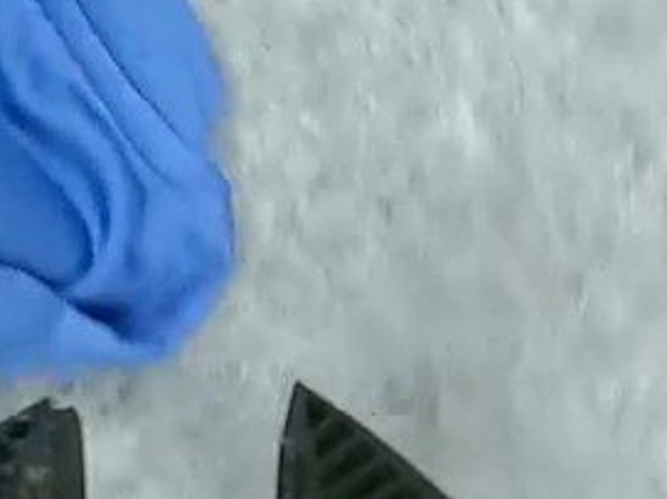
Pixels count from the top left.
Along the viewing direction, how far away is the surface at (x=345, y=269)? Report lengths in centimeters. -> 23.1
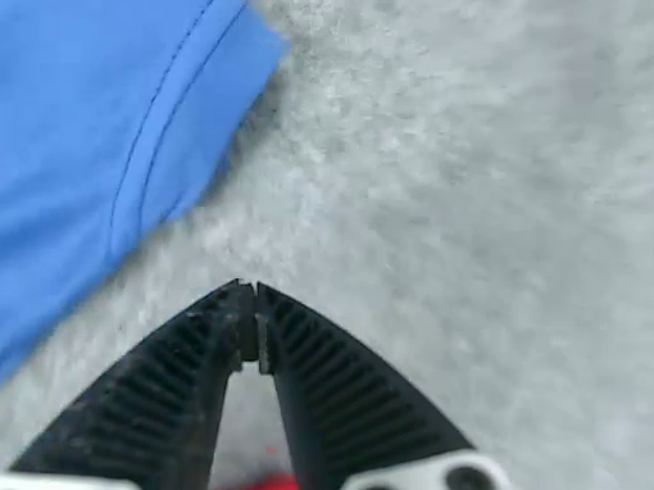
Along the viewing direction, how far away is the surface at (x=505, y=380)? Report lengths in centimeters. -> 23.5
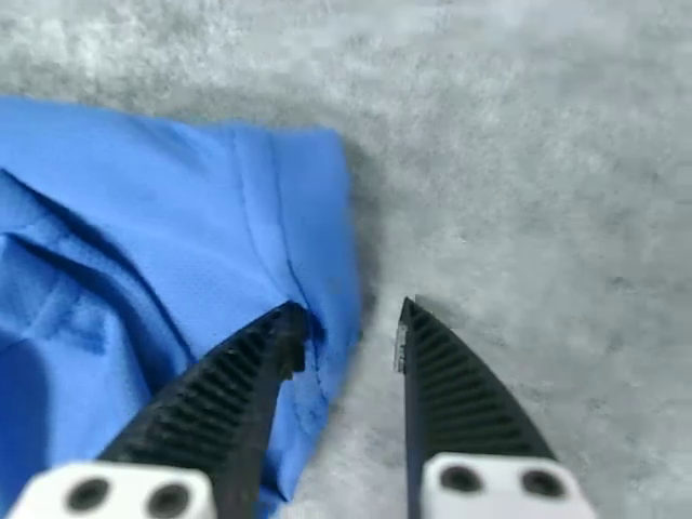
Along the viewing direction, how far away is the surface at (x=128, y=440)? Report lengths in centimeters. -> 8.3
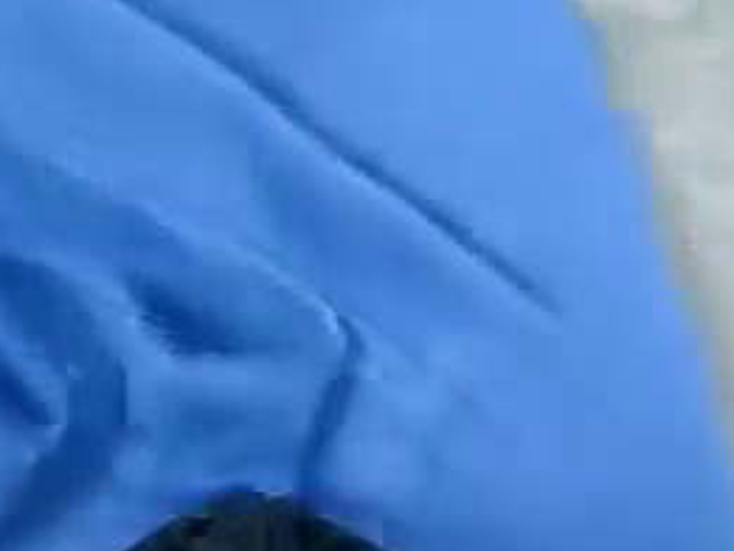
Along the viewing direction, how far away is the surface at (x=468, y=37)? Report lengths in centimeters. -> 13.3
